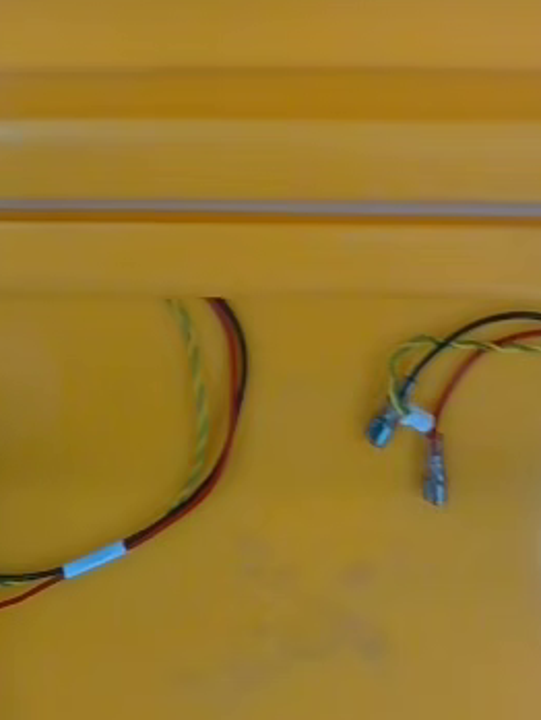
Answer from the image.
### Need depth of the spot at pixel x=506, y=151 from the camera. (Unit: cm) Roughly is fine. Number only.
15

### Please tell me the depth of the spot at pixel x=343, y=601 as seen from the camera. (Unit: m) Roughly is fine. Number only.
0.27

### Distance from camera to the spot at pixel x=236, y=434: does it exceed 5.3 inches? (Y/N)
Y

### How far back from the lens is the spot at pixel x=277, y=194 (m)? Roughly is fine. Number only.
0.15

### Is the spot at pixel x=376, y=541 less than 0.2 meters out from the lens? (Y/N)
N

